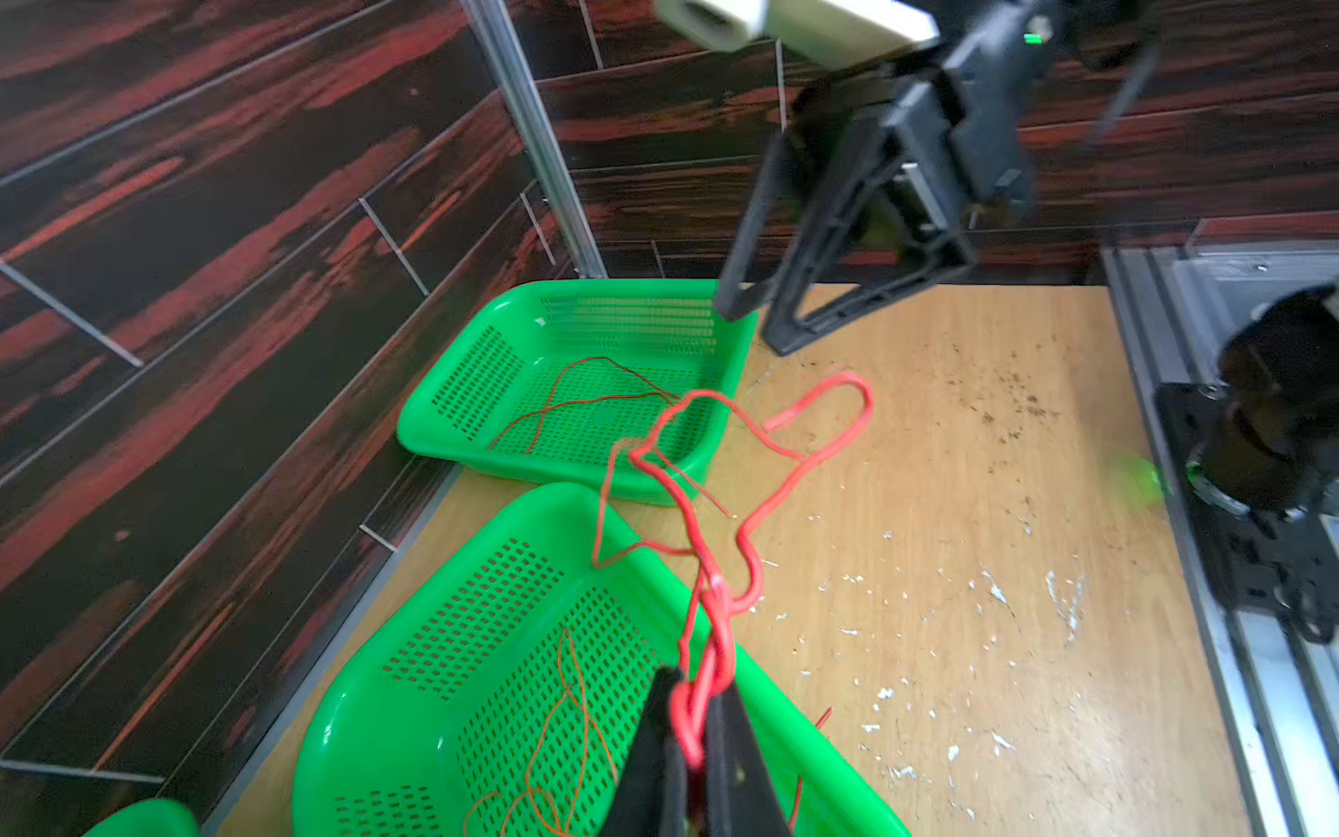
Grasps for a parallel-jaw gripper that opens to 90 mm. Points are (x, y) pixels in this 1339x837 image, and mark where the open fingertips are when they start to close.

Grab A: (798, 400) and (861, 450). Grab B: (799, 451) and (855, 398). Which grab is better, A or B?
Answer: A

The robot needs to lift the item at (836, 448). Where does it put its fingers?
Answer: [[800, 393], [806, 435]]

